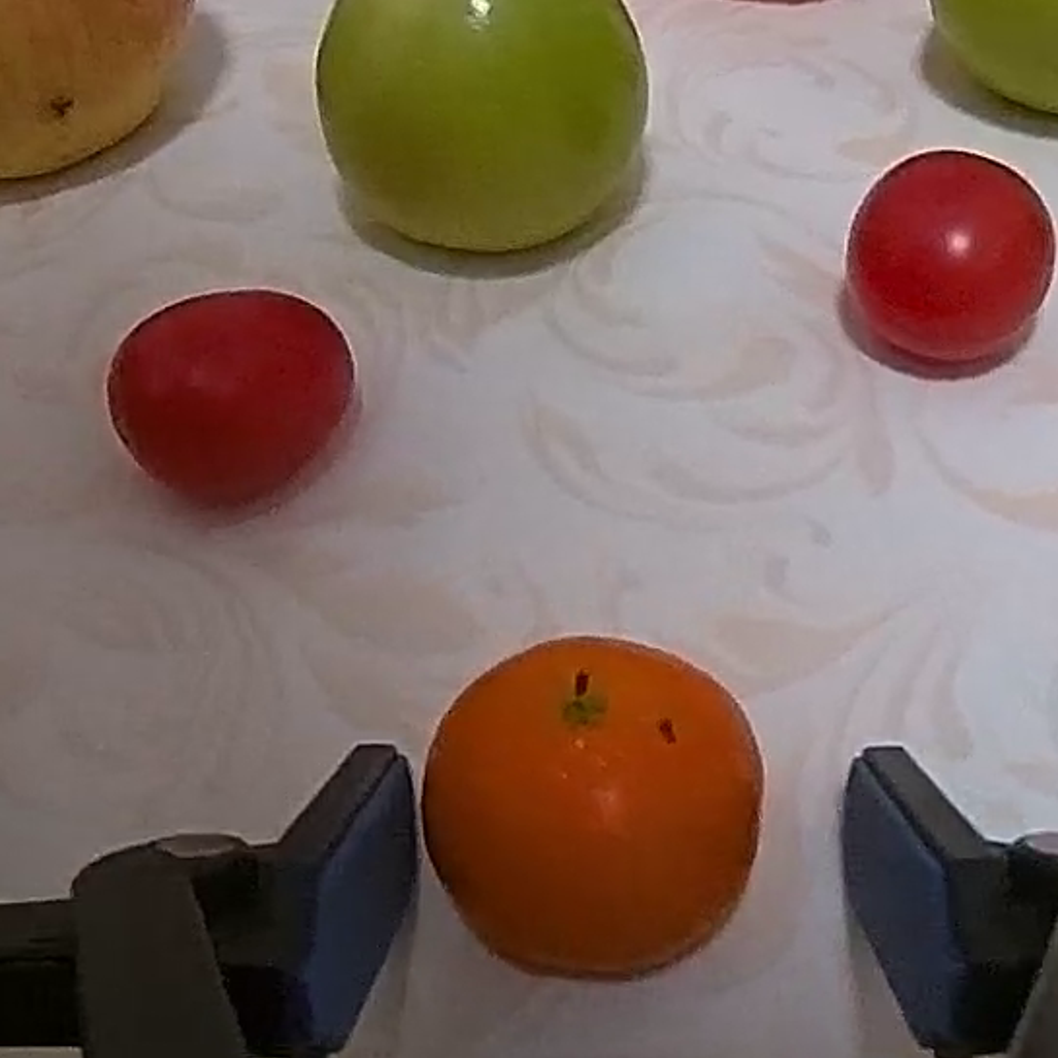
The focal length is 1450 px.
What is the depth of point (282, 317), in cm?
20.4
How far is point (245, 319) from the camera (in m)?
0.20
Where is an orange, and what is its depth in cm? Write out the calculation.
Pixel: (595, 781)
Edges: (422, 806), (760, 806)
Span in the image = 760 - 422 = 338 px
Actual span ~ 3.6 cm
Distance = focal length * actual span / span in the image = 1450 * 3.6 / 338 = 15.4 cm
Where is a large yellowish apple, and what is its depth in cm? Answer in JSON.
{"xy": [12, 0], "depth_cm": 23.2}
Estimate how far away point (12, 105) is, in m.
0.24
